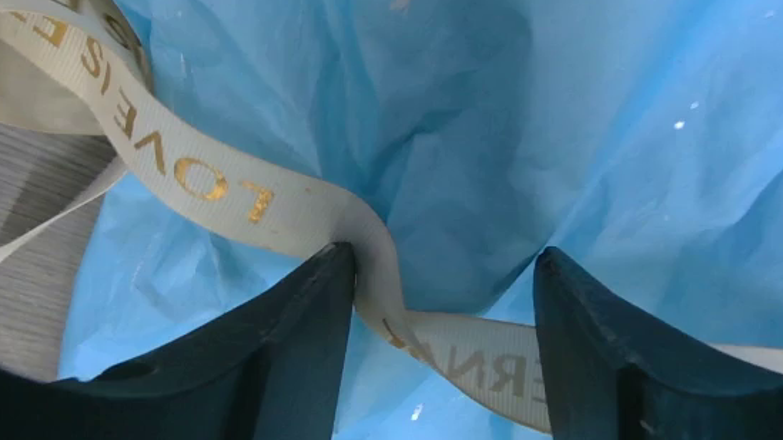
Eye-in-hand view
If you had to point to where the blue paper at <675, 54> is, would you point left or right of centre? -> right
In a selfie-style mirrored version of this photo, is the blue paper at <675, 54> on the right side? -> no
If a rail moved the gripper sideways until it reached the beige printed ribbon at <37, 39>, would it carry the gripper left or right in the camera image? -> left
